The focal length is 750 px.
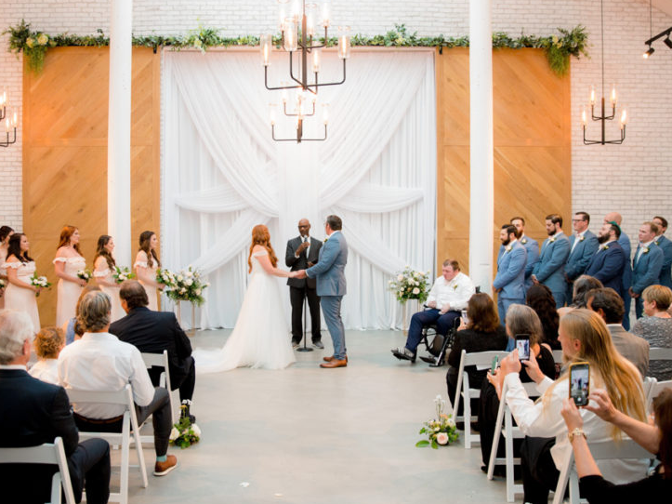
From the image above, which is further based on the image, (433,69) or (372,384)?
(433,69)

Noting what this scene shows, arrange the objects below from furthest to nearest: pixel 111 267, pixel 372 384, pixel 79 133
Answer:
pixel 79 133
pixel 111 267
pixel 372 384

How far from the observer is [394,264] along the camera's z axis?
1188 cm

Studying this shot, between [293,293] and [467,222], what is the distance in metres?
3.24

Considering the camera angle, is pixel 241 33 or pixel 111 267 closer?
pixel 111 267

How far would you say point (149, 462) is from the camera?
5122 mm

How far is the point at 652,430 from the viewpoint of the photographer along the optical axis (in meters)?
2.88

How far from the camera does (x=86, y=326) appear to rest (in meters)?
4.37

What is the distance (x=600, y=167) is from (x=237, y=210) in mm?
5763

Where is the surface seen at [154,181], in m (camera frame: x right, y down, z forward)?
(-2.81, -1.09, 11.46)

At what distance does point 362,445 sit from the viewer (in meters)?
5.54

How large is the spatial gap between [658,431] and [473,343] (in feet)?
9.63

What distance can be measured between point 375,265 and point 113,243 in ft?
14.5

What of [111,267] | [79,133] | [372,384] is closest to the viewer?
[372,384]

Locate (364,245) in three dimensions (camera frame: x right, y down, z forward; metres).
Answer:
(0.45, -0.11, 11.84)

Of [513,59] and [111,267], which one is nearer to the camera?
[111,267]

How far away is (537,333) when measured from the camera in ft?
15.0

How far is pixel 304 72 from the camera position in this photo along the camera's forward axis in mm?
6473

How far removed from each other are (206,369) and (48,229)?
4573 mm

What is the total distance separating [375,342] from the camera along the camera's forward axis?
10.4m

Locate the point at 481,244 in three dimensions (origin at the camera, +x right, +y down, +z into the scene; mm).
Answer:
(1760, -97, 9094)

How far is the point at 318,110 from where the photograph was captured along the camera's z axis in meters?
11.7

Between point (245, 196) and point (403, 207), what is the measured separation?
252 cm
